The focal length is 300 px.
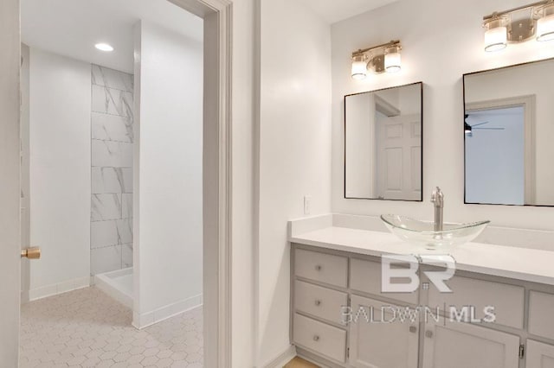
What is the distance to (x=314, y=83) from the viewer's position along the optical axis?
7.52 feet

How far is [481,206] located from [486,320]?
2.42 feet

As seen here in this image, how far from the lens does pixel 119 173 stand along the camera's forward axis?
12.5 feet

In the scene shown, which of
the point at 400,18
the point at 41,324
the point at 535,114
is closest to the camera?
the point at 535,114

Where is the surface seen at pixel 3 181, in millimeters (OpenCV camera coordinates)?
(-685, -5, 752)

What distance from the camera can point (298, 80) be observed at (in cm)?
211

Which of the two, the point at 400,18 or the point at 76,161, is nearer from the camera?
the point at 400,18

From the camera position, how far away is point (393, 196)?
220 cm

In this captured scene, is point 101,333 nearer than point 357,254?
No

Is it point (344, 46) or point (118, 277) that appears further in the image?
point (118, 277)

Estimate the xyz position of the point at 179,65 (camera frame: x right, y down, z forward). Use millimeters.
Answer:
(-911, -1113, 2814)

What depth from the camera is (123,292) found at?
9.86 feet

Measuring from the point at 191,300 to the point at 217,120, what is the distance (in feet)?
6.67

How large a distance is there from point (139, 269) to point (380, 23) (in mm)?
2729

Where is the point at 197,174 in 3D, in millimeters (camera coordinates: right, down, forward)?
(-787, -99, 2990)

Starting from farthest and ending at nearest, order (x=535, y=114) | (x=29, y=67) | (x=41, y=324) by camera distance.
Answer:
(x=29, y=67) → (x=41, y=324) → (x=535, y=114)

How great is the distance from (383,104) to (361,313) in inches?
57.2

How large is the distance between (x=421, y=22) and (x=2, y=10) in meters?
2.26

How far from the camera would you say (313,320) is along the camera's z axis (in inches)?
77.0

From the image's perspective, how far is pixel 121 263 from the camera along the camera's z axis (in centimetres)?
380

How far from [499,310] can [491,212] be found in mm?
682

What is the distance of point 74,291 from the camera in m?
3.33

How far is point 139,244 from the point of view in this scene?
2.52 m
